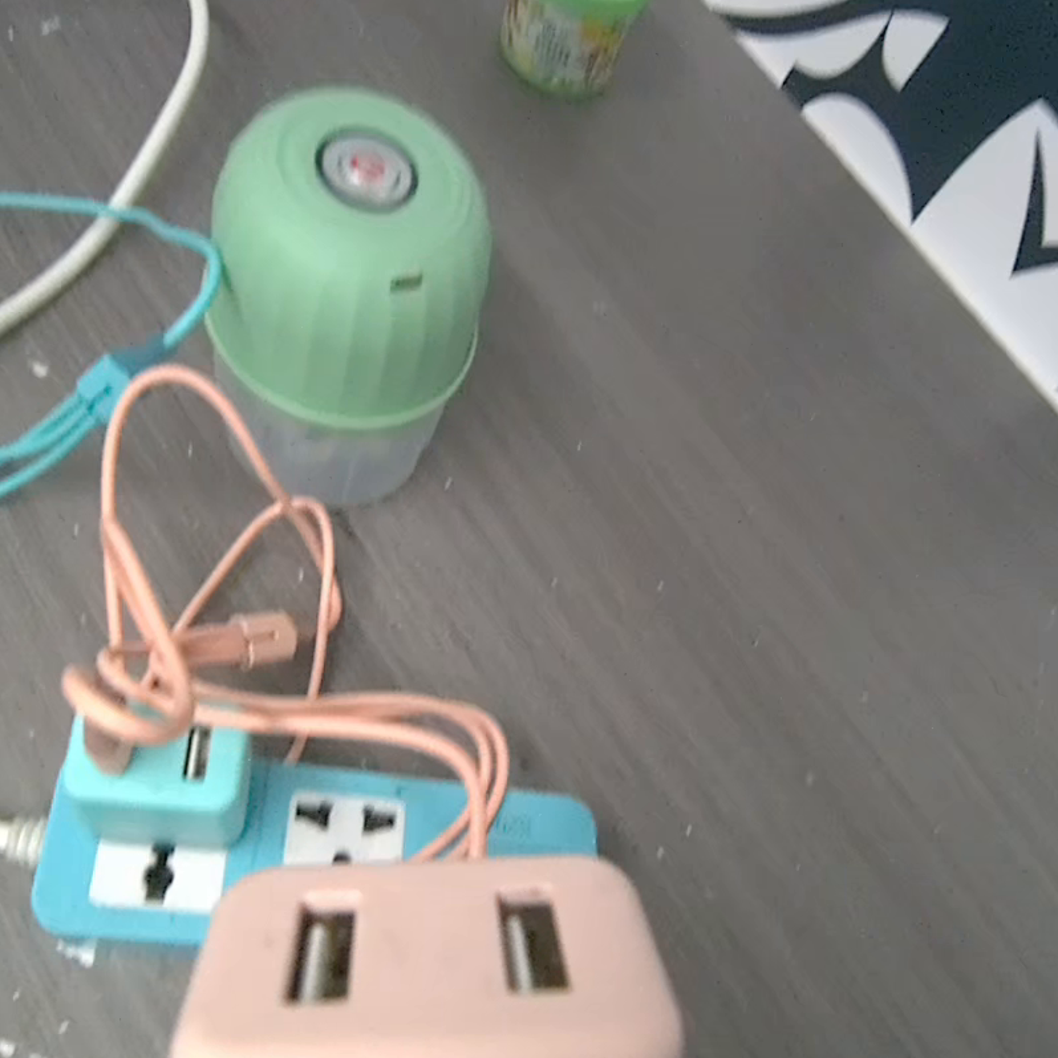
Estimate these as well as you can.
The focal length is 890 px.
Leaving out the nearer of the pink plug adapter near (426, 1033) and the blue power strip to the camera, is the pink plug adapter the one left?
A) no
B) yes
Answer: A
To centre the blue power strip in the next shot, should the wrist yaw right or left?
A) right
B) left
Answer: B
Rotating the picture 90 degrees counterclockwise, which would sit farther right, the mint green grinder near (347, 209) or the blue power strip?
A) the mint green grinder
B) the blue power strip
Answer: B
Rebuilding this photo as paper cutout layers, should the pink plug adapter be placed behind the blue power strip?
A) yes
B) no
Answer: B
